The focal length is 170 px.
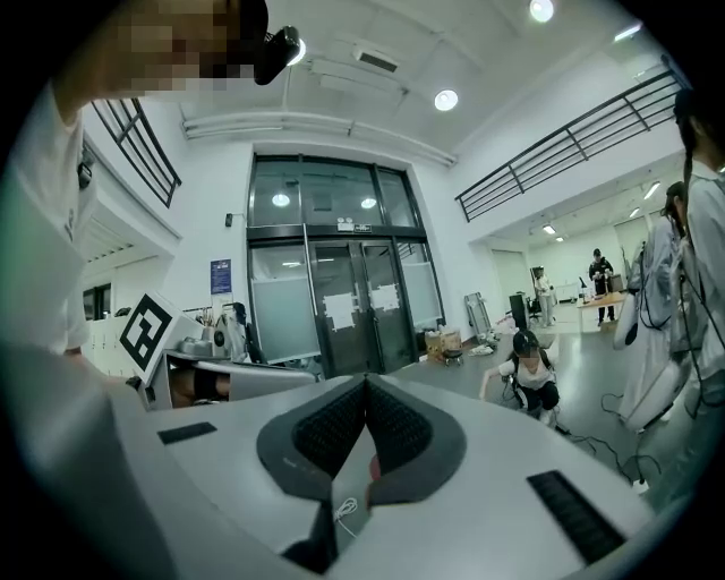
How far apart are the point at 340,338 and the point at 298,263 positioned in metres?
1.422

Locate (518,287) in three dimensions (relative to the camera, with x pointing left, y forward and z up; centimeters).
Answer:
(-598.5, 536.5, 7.6)

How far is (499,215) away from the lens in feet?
10.743

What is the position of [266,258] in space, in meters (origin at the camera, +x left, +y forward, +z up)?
(1.591, 2.548, 0.493)

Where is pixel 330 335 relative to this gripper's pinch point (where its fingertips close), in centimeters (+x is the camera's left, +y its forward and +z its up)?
(54.7, 257.0, -70.1)

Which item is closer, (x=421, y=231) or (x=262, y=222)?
(x=262, y=222)

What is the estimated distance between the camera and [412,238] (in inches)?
144.67

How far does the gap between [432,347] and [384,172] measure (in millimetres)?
4320

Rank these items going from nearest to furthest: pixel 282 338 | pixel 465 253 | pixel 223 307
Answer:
pixel 223 307
pixel 282 338
pixel 465 253

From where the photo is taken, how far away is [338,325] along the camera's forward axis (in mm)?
2754

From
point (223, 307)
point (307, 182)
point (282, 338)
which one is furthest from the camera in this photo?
point (307, 182)

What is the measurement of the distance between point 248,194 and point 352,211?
6.779 ft

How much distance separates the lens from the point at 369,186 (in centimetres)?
373.3

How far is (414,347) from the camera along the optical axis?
3.178 m

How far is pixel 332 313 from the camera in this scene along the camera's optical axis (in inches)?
108.58

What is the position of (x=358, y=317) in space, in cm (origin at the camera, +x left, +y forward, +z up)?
(10.5, 292.0, -49.4)

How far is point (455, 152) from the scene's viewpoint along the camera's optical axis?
3995 mm

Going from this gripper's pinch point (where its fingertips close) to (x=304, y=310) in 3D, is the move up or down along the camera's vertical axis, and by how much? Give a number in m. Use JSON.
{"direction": "down", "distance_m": 0.293}

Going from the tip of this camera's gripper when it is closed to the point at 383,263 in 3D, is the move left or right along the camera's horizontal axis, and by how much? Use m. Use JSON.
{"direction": "right", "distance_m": 0.374}

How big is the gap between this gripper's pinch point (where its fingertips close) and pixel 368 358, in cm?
299.3

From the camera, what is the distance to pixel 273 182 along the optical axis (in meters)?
2.907

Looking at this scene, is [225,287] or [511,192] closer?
[225,287]

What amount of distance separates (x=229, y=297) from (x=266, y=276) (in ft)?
2.253

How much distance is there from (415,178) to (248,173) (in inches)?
149.10

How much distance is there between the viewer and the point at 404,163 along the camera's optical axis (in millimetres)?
3902

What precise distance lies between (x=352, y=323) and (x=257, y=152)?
4.054 m

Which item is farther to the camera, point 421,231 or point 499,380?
point 421,231
